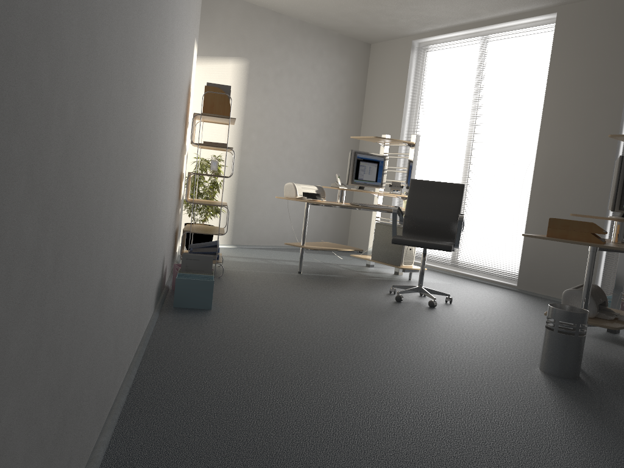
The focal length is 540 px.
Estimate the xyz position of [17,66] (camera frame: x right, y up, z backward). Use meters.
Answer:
(-0.40, 0.23, -0.74)

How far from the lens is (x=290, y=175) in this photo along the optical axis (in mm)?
7246

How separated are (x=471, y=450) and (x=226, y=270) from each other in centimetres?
345

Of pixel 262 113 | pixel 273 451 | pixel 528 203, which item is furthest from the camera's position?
pixel 262 113

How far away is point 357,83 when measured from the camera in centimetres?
771

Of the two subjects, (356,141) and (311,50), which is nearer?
(311,50)

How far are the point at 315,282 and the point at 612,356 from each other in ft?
8.04

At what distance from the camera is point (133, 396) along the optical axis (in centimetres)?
208

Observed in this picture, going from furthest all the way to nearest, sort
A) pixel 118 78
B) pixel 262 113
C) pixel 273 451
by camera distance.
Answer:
pixel 262 113 → pixel 273 451 → pixel 118 78

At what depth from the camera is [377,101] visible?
7626 millimetres

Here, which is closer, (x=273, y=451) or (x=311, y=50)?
(x=273, y=451)

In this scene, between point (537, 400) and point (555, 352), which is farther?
point (555, 352)

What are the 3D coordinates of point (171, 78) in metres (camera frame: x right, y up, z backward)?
(-0.77, 0.86, -2.97)

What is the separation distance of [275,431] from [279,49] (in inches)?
229

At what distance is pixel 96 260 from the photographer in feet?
4.60

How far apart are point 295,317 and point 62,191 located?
2.67m

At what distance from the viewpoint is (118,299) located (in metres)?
1.83

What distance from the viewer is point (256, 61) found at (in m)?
6.70

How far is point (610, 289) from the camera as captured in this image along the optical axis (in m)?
5.13

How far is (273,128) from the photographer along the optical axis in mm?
6979

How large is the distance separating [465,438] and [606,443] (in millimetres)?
593

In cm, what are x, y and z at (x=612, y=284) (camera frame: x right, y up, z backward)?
(284, -48, -511)

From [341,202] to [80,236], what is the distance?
4539 millimetres
